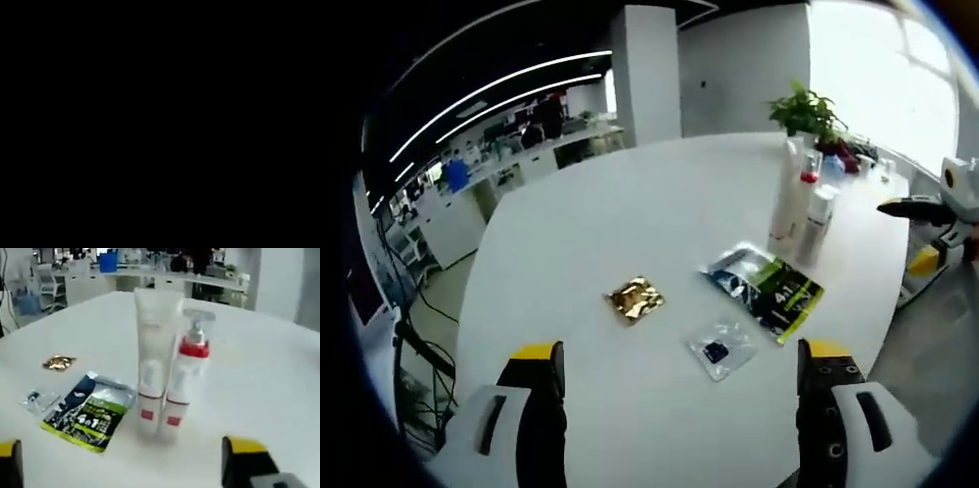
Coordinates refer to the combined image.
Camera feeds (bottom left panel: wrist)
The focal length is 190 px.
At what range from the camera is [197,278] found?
2.42 metres

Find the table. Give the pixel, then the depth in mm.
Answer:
[267,385], 385 mm

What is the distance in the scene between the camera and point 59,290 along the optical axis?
114.00 inches

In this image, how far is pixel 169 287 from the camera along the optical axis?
225.6 centimetres

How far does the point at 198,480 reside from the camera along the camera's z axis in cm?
20.3

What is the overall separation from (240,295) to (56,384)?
327.0 cm

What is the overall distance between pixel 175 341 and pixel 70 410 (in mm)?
195

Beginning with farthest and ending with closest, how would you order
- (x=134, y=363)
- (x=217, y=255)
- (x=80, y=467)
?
(x=217, y=255)
(x=134, y=363)
(x=80, y=467)

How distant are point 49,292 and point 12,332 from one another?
3023 mm

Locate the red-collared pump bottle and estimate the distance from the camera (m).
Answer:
[182,375], 0.197 m

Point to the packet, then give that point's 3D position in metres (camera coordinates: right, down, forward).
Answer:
(90, 412), at (-0.108, 0.071, 0.278)

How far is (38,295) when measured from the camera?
2882 millimetres

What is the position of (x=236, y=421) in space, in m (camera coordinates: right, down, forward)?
(0.134, 0.090, 0.295)

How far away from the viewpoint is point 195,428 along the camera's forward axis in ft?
0.91

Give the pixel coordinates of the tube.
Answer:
(154, 358)

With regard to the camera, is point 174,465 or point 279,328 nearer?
point 174,465

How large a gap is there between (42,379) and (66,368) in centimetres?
6.3

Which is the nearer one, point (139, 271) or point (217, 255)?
point (139, 271)

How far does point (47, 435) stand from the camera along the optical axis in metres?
0.23

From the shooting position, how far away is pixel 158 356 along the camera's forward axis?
242 millimetres

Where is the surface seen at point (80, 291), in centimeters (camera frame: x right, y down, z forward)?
(-122.3, -121.7, 261.2)
